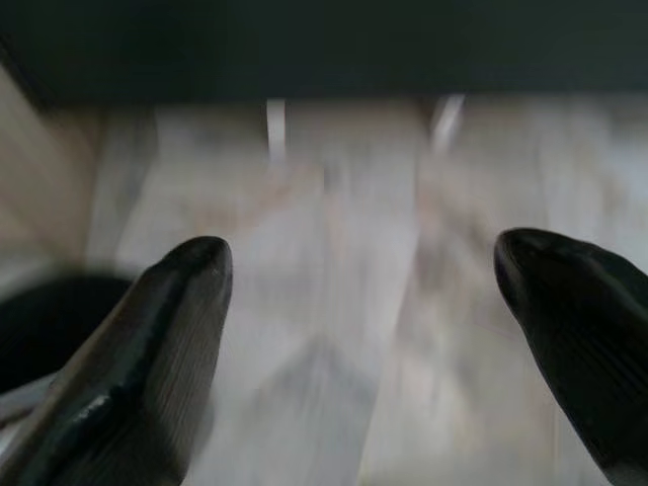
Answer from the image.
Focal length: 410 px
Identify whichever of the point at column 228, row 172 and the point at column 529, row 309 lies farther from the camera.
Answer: the point at column 228, row 172
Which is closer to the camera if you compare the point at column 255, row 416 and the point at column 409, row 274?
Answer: the point at column 255, row 416
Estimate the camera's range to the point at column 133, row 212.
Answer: about 32.0 inches
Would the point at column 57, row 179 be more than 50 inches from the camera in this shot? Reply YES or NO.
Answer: NO
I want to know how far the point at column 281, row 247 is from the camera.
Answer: about 31.5 inches
